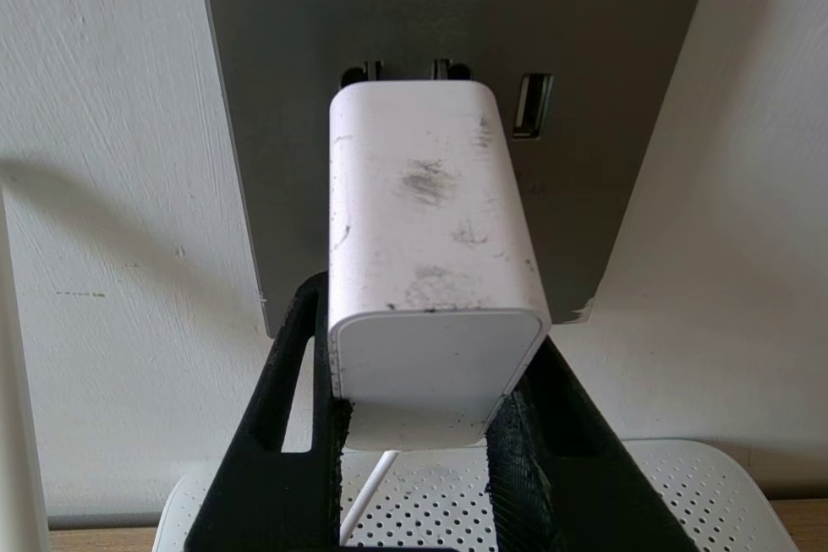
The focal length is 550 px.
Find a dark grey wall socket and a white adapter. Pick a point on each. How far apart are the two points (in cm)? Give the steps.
Dark grey wall socket: at (574, 60), depth ≈ 10.2 cm
White adapter: at (439, 315), depth ≈ 7.4 cm
Offset across the image ≈ 5.6 cm
Depth offset = 10.2 - 7.4 = 2.8 cm
Distance = √(offset across the image² + depth offset²) = √(5.6² + 2.8²) = 6.3 cm
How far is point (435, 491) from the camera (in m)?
0.21
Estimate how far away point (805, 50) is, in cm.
11.1
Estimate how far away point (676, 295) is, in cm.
15.7
